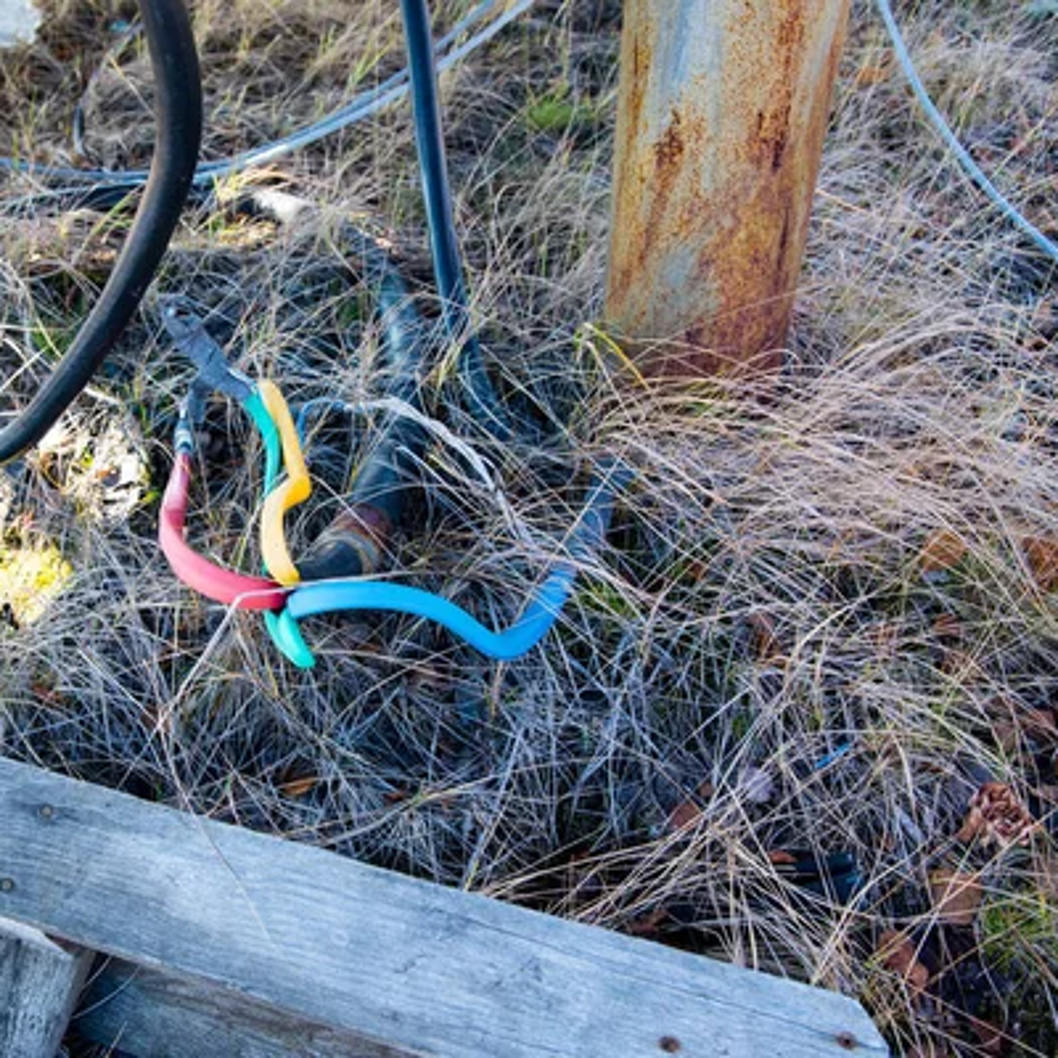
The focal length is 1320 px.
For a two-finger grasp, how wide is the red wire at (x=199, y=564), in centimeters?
2.9 cm
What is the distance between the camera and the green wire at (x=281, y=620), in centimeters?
127.6 cm
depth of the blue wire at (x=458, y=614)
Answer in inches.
51.3 in
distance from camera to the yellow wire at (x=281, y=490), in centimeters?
129.8 cm
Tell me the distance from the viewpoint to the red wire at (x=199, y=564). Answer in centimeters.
126.9 cm
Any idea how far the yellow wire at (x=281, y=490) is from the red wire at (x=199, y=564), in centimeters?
10.9 cm
